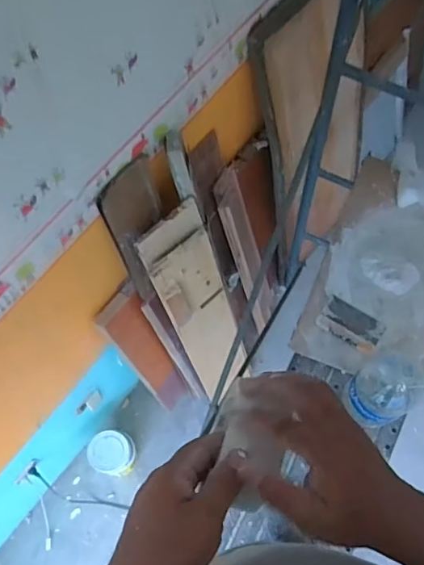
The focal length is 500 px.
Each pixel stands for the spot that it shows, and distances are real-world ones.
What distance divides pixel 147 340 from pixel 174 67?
84.5cm

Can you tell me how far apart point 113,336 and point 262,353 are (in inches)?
28.37

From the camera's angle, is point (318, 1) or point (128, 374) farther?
point (128, 374)

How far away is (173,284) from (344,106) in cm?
104.1

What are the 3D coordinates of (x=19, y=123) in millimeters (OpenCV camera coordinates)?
(-357, -285, 1064)

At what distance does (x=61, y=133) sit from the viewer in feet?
3.815

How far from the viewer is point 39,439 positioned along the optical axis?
1790mm

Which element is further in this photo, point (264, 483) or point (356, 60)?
point (356, 60)

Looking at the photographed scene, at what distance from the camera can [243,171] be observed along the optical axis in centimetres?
183.0

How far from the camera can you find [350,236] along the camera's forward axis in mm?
1604

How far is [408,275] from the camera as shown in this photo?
1514 millimetres

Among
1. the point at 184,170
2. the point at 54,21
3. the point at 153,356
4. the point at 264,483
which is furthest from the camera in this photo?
the point at 153,356

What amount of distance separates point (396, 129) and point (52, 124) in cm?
201.7

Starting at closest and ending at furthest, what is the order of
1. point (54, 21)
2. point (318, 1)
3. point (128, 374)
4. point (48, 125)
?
1. point (54, 21)
2. point (48, 125)
3. point (318, 1)
4. point (128, 374)

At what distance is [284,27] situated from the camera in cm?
165.1

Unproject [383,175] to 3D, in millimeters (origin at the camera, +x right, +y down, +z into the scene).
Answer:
(557, -330, 1685)

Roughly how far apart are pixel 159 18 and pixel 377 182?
0.817 metres

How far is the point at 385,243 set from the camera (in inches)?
62.33

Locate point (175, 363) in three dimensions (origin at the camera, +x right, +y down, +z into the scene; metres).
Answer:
(-0.139, 0.325, 1.953)

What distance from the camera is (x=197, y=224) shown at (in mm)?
1590

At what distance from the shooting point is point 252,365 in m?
2.161

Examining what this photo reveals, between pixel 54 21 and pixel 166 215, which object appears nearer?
pixel 54 21

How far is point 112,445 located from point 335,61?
1478 mm
